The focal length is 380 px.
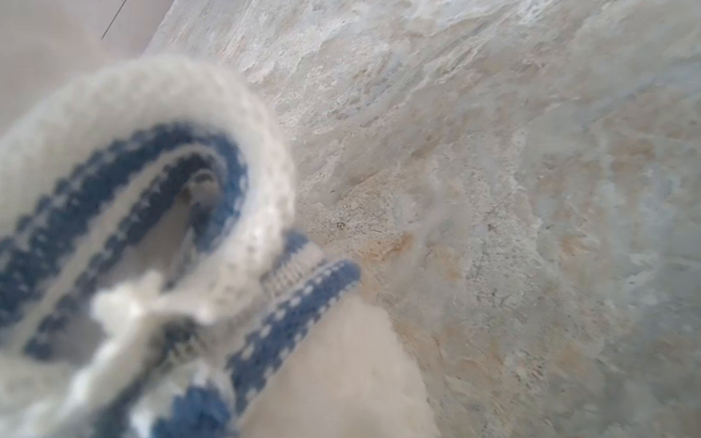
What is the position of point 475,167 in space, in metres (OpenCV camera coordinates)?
(0.067, -0.024, 0.233)

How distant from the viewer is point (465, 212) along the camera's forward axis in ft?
0.728

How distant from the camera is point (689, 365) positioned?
0.505 ft

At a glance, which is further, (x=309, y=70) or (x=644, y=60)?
(x=309, y=70)

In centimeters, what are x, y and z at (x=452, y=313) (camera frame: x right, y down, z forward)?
(4.9, 4.5, 19.7)

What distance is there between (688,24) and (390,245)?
0.164 metres

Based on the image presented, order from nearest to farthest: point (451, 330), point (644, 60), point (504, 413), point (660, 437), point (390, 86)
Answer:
point (660, 437)
point (504, 413)
point (451, 330)
point (644, 60)
point (390, 86)

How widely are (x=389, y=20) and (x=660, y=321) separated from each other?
10.41 inches

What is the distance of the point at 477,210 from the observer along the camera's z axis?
219 mm

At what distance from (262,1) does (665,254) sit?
1.460ft

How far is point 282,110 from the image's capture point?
0.349 metres

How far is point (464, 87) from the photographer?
26.5cm

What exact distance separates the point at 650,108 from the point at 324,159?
177 mm

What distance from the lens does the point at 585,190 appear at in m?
0.202

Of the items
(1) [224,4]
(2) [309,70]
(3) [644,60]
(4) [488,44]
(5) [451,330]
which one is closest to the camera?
(5) [451,330]

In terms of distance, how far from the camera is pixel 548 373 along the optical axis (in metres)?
0.168

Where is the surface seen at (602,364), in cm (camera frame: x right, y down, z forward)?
(9.7, 5.5, 16.4)

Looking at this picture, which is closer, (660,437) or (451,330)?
(660,437)

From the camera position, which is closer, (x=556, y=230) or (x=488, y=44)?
(x=556, y=230)

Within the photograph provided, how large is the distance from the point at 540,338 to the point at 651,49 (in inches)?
5.67

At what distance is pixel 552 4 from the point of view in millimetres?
265

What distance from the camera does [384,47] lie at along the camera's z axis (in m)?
0.322

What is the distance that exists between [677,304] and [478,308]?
0.069 m
